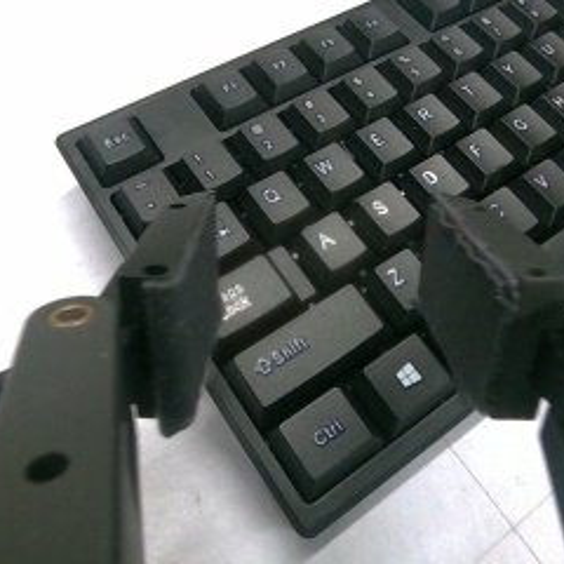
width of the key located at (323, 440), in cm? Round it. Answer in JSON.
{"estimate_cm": 2}
